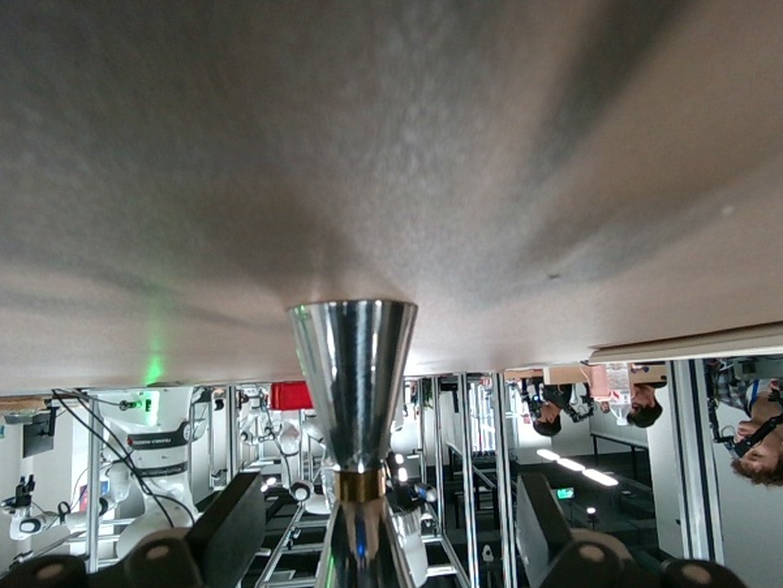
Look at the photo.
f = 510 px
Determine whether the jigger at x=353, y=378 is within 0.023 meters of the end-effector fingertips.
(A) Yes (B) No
(B)

